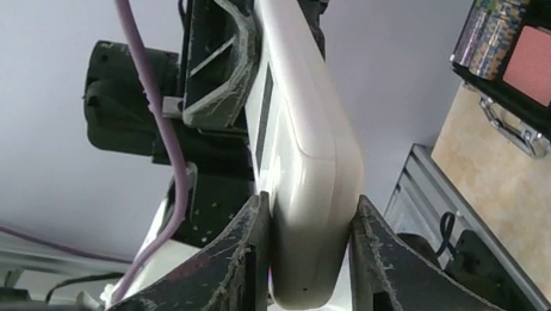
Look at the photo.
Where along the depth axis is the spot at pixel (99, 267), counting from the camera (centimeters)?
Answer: 80.0 cm
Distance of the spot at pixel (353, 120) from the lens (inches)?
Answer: 29.3 in
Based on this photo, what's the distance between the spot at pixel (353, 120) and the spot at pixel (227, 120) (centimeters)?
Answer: 52.3 cm
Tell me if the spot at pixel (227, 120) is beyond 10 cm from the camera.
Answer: yep
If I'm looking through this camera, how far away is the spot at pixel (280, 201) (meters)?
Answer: 0.133 m
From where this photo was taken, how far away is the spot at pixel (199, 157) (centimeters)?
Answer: 36.2 cm
